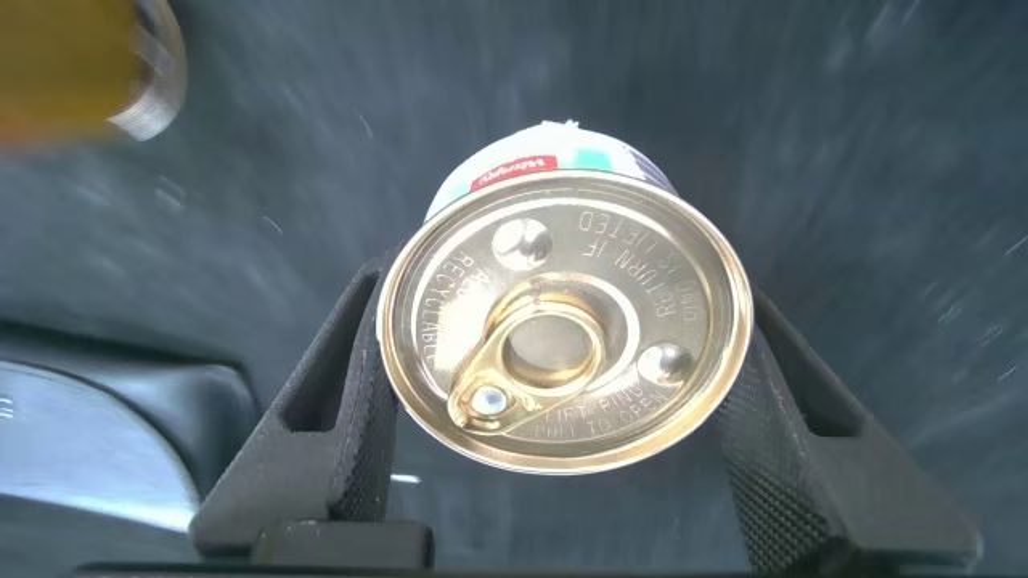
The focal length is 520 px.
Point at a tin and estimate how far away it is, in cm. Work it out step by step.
Position in the image: (566, 305)
Edges: (437, 437), (677, 198)
Apparent size = √((677 - 437)² + (437 - 198)²) = 339 px
Actual size ≈ 6.4 cm
Depth = focal length · actual size / apparent size = 520 · 6.4 / 339 = 9.8 cm
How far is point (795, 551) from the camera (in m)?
0.08
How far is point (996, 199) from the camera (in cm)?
16.6
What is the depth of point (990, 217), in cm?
16.8
